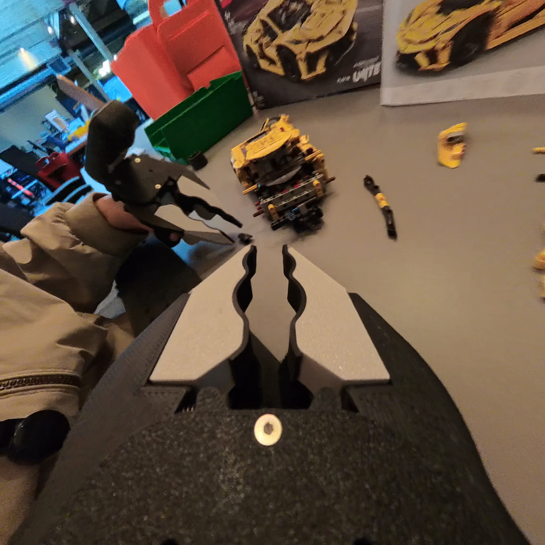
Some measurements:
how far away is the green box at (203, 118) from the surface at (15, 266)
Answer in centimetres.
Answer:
about 53.9cm
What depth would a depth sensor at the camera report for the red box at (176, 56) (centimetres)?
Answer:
about 68.6cm
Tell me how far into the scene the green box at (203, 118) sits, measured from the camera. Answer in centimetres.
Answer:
about 61.1cm
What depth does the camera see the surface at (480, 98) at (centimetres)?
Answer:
about 30.1cm
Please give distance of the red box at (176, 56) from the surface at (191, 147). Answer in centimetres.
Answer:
about 31.8cm
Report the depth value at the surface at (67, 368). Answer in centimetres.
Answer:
about 22.2cm
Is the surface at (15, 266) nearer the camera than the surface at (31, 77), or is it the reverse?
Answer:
the surface at (15, 266)
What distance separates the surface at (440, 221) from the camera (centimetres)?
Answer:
about 21.5cm
